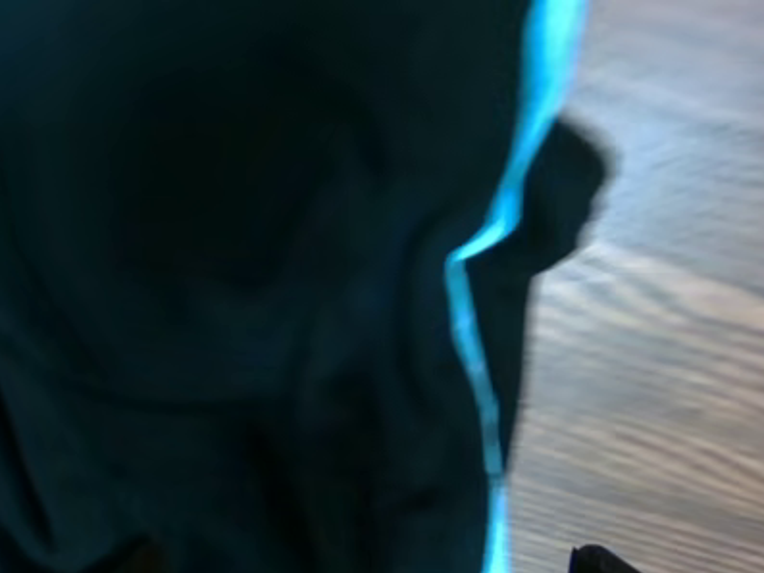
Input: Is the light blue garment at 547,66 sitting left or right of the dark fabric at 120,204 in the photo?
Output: Right
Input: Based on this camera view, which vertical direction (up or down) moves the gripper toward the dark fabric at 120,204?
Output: Up
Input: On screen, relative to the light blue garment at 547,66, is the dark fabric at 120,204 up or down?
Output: Down
